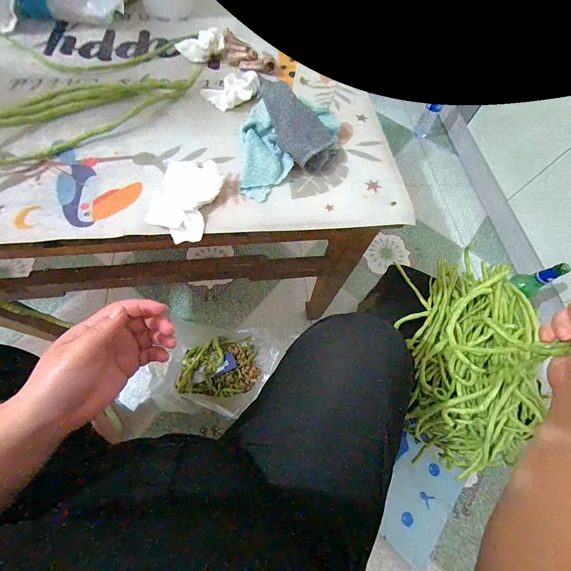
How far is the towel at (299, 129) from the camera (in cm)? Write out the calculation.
Endpoints: (259, 79), (337, 155)
True size ≈ 14.2 cm
Size in pixels = √((337 − 259)² + (155 − 79)²) = 109 px
Focal length ≈ 270 px
Depth = focal length × true size ÷ size in pixels = 270 × 14.2 ÷ 109 = 35.2 cm
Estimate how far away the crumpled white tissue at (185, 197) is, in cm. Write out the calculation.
Endpoints: (210, 159), (176, 244)
True size ≈ 10.6 cm
Size in pixels = √((210 − 176)² + (244 − 159)²) = 92 px
Depth = focal length × true size ÷ size in pixels = 270 × 10.6 ÷ 92 = 31.1 cm
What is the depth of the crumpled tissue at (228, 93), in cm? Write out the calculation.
Endpoints: (206, 100), (257, 74)
True size ≈ 8.4 cm
Size in pixels = √((257 − 206)² + (100 − 74)²) = 57 px
Depth = focal length × true size ÷ size in pixels = 270 × 8.4 ÷ 57 = 39.8 cm
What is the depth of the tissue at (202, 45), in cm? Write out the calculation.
Endpoints: (181, 55), (222, 33)
True size ≈ 7.4 cm
Size in pixels = √((222 − 181)² + (55 − 33)²) = 47 px
Depth = focal length × true size ÷ size in pixels = 270 × 7.4 ÷ 47 = 42.5 cm
